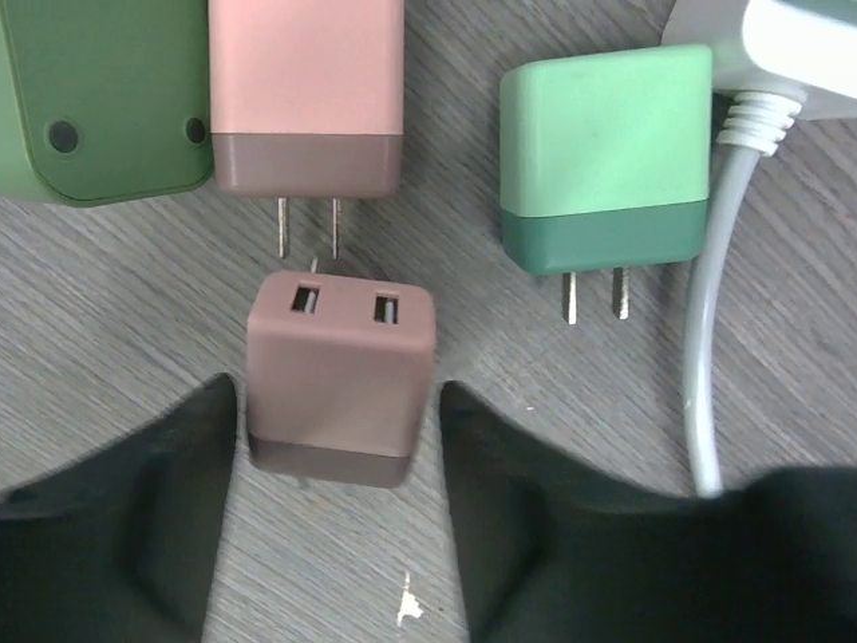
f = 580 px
Q: Sideways, where's the plug at (308, 56) compared to the fingertips? Reply in plain English.
A: Estimate: 0.2 inches to the left.
Q: If the hand keeps moving straight where it points, how far until the fingertips are level with the white power strip at (793, 52)? Reply in plain English.
A: The white power strip at (793, 52) is 1.1 inches ahead.
Q: From the jaws, how far left or right is the white power strip at (793, 52)? Reply in plain English.
A: Should be 3.5 inches to the right.
Q: How much reach is still needed along the approach axis to get level with the plug at (308, 56)? Reply in plain English.
A: Around 1.3 inches forward.
